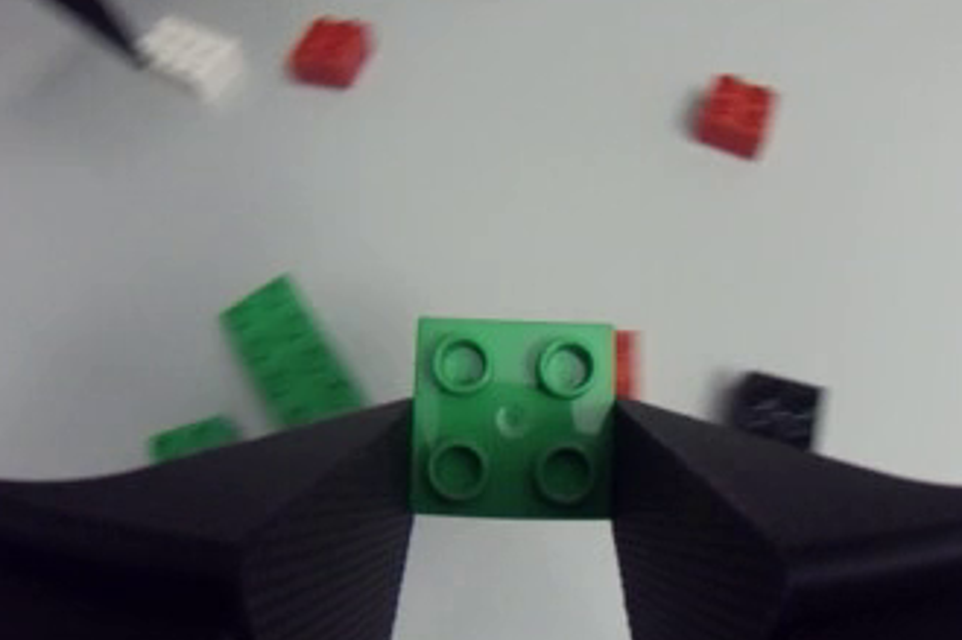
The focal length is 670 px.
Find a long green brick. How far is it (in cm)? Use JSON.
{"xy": [290, 349], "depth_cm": 22.6}
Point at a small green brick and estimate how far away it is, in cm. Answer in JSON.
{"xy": [513, 398], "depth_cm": 10.6}
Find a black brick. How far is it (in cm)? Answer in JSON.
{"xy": [773, 407], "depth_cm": 21.5}
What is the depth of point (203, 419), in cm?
21.1
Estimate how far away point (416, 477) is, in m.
0.104
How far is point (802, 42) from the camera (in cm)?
34.6
